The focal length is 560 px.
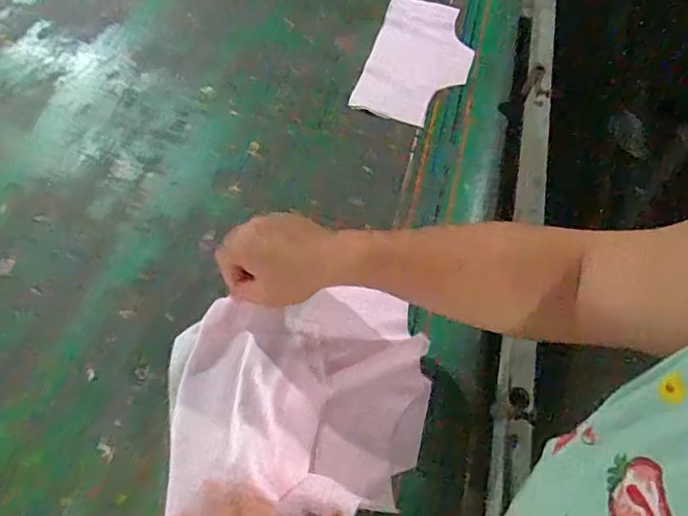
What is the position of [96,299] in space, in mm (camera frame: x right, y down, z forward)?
(-271, 41, 632)

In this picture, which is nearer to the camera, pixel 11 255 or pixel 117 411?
pixel 117 411

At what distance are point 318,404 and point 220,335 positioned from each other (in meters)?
0.13

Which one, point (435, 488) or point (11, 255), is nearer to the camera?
point (435, 488)

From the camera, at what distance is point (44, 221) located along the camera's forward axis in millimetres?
677

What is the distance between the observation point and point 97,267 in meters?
0.65

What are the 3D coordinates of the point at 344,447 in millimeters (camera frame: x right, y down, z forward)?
(1, 174, 551)

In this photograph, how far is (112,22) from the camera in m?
0.89

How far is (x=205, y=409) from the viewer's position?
560mm

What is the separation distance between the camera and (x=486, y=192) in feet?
2.41

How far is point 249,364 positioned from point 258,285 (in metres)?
0.09

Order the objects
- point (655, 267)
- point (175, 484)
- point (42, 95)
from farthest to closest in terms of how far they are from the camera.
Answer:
point (42, 95) → point (175, 484) → point (655, 267)

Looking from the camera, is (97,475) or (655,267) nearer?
(655,267)

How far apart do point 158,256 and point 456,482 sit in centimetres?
40.0

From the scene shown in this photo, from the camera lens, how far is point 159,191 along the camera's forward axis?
27.72 inches

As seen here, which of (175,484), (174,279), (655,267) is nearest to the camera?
(655,267)

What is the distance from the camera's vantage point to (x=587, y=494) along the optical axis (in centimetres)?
32.9

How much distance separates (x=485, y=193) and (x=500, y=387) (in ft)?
0.89

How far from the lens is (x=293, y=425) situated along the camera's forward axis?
55.2 cm

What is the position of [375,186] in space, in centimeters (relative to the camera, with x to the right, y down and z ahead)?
(4.2, -9.6, 71.9)

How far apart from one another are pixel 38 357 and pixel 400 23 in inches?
26.47

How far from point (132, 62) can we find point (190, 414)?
54.7cm

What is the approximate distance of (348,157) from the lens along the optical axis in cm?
72.6
